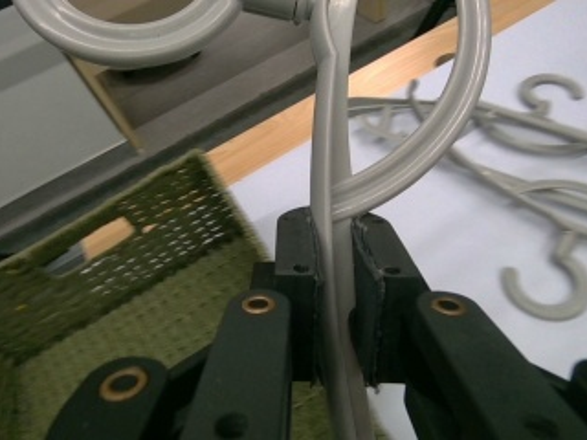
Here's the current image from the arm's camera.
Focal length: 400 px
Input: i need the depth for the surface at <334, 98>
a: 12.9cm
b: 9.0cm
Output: b
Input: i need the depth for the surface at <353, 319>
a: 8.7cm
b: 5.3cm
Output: a
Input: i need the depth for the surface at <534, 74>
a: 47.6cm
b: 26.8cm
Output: a
